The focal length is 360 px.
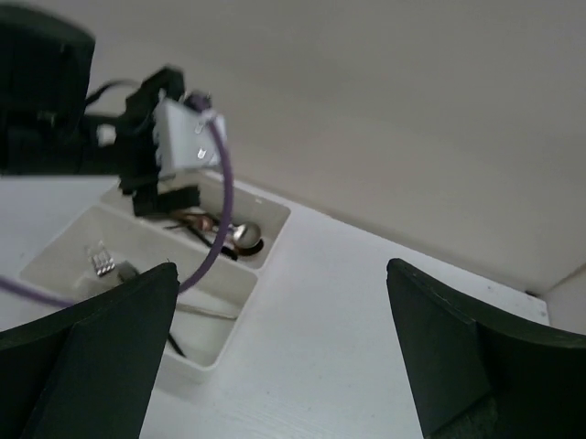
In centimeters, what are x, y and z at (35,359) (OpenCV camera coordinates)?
(-4.9, 2.6, 6.8)

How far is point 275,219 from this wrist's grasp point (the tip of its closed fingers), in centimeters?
45.6

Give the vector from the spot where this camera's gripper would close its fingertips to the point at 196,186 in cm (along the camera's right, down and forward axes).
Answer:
(-8.8, -5.4, 19.5)

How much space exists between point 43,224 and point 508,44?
0.712 metres

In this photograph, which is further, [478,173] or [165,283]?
[478,173]

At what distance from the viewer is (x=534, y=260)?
2.083 ft

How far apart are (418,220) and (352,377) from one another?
0.993 ft

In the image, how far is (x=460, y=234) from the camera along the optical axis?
0.648 m

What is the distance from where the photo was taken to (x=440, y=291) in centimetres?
10.3

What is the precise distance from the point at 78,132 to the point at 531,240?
0.667m

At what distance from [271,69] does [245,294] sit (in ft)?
1.109

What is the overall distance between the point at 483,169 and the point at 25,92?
22.05 inches

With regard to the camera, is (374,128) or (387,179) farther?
(387,179)

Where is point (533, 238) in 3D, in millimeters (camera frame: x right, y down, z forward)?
(402, 27, 604)

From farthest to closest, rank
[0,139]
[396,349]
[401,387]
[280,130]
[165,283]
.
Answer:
[280,130] > [396,349] > [401,387] > [0,139] > [165,283]

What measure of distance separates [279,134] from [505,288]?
510 millimetres

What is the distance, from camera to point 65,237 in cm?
47.4

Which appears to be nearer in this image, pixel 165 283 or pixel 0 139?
pixel 165 283

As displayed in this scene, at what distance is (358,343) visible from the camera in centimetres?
54.8

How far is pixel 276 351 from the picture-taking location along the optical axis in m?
0.515

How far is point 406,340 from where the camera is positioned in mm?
124

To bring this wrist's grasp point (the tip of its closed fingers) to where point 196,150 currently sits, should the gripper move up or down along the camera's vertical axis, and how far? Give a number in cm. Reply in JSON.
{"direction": "up", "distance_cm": 7.7}

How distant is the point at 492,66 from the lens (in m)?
0.448

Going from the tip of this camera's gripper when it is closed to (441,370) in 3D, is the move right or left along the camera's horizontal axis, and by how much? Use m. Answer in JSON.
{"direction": "right", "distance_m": 0.044}

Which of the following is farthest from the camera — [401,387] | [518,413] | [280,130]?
[280,130]

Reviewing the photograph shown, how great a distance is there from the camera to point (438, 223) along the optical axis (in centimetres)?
64.7

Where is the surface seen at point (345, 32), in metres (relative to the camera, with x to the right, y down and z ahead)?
(0.067, -0.252, 0.476)
